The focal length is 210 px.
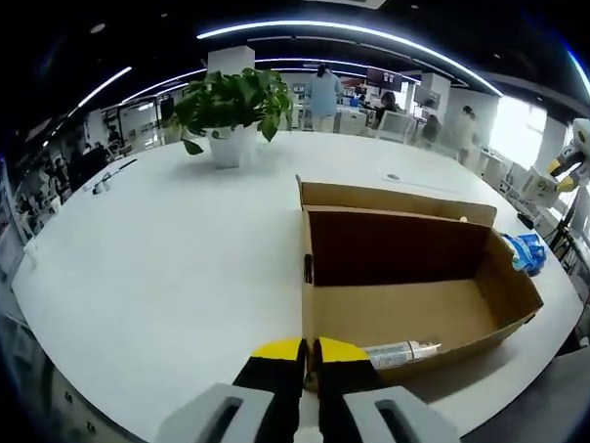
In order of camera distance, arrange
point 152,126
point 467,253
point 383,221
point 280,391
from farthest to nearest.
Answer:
point 152,126 > point 467,253 > point 383,221 > point 280,391

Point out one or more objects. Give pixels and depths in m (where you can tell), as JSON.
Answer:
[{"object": "white table", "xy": [165, 272], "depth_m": 0.253}, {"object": "open cardboard shoe box", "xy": [410, 310], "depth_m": 0.195}, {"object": "small bottle", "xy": [400, 354], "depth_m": 0.137}, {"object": "potted plant", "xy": [231, 110], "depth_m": 0.428}, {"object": "blue pack", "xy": [526, 250]}]

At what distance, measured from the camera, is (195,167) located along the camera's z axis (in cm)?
59.9

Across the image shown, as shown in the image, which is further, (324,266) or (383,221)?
(324,266)

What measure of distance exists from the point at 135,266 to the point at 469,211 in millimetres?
582

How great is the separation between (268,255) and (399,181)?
446 mm

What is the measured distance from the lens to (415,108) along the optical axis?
2724 mm

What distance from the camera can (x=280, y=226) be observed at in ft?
1.118

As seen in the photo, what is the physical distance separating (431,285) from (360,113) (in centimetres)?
309.9

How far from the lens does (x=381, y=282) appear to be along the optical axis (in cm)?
23.5

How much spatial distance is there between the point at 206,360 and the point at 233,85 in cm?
51.5

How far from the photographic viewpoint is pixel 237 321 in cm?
20.1

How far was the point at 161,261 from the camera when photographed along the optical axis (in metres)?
0.270

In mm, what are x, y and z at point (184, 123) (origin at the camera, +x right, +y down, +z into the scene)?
(-266, -238, 401)

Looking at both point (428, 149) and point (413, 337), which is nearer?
point (413, 337)

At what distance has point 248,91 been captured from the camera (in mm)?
397

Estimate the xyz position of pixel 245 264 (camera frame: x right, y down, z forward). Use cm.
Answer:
(-6.8, 5.7, 27.1)

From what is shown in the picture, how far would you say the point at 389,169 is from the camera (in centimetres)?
60.1
